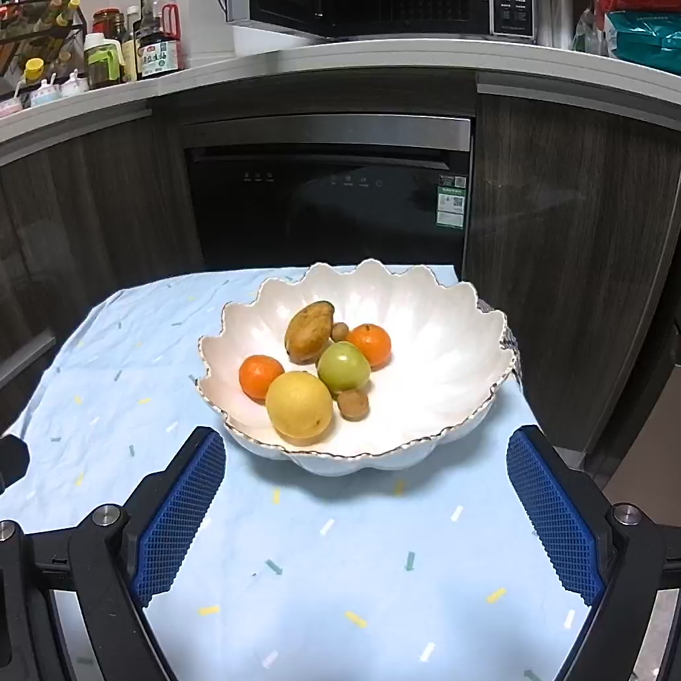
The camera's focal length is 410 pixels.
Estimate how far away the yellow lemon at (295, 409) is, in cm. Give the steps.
True span ≈ 5.4 cm
Edge pixels: (270, 422), (329, 393)
Apparent span = √((329 - 270)² + (422 - 393)²) = 66 px
Distance from the camera = focal length · true span / apparent span = 410 · 5.4 / 66 = 33.5 cm
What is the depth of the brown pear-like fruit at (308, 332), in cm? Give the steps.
True span ≈ 4.6 cm
Edge pixels: (286, 330), (330, 334)
Apparent span = √((330 - 286)² + (334 - 330)²) = 44 px
Distance from the camera = focal length · true span / apparent span = 410 · 4.6 / 44 = 42.9 cm
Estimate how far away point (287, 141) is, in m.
0.65
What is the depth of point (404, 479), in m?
0.31
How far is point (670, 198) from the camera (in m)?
0.45
